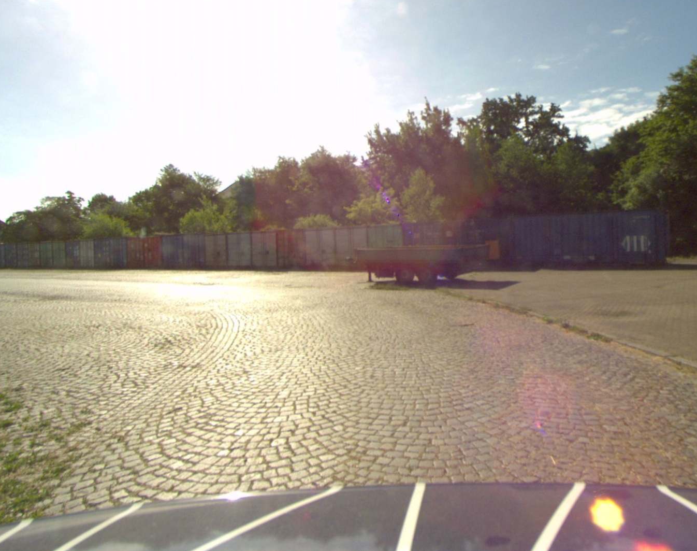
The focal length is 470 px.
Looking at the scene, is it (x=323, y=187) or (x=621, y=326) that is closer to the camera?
(x=621, y=326)

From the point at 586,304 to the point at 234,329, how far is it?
26.4 feet

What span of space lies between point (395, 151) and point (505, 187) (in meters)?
12.0

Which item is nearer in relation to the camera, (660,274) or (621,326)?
(621,326)

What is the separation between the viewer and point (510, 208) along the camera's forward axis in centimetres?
4780

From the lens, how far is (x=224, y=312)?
514 inches

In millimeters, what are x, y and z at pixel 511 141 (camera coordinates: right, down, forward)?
(16262, -13201, 43772)

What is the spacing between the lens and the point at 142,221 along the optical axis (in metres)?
77.5

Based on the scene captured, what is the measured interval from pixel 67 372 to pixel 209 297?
9443 mm

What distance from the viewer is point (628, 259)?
64.8ft

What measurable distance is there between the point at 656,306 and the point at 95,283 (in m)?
26.8

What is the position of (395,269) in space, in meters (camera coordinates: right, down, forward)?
(2.00, -0.26, 18.64)

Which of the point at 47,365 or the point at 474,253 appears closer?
the point at 47,365

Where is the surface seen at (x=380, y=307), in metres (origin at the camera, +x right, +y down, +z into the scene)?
(0.92, 0.80, 12.14)

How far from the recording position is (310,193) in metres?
51.4

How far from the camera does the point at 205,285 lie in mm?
23706

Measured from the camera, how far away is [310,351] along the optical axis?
7.65m

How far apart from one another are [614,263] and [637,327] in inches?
570

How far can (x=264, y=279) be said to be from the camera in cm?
2501

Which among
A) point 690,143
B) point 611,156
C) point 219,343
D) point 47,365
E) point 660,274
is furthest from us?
point 611,156

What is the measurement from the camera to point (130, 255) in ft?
141

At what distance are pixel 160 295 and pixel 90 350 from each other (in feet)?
34.0

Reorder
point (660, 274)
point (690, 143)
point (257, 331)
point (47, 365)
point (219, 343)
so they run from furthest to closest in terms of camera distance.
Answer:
point (690, 143) > point (660, 274) > point (257, 331) > point (219, 343) > point (47, 365)
